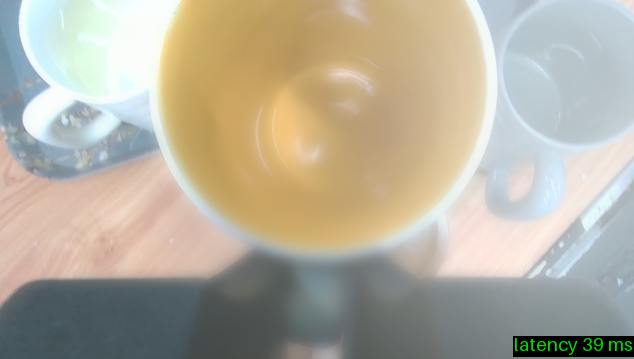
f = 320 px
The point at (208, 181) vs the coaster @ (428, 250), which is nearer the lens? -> point at (208, 181)
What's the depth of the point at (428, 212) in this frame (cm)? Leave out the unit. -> 8.2
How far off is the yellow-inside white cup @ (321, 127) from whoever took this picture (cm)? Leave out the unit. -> 15.9
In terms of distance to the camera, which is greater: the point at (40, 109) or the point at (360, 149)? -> point at (40, 109)
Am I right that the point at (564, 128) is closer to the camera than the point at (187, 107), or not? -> no
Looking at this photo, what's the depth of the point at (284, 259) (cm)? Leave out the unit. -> 9.2
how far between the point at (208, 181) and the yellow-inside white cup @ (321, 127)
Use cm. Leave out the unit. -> 7.5
